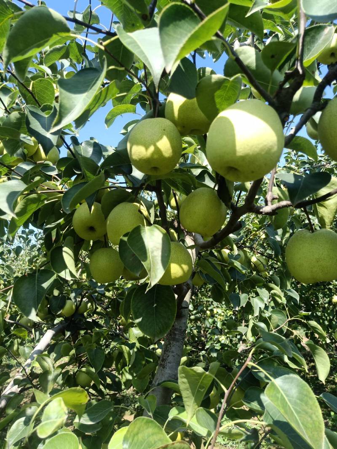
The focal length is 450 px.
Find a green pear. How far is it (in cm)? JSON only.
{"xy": [245, 141], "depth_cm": 50.3}
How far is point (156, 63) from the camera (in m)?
0.495
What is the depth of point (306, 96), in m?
0.649
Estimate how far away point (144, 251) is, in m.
0.605
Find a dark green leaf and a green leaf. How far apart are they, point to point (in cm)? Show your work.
Dark green leaf: at (154, 309), depth ≈ 73.9 cm
Green leaf: at (78, 94), depth ≈ 53.7 cm
Difference across the image ≈ 30.6 cm
Depth difference = 73.9 - 53.7 = 20.2 cm
Straight-line distance = √(difference across the image² + depth difference²) = √(30.6² + 20.2²) = 36.7 cm
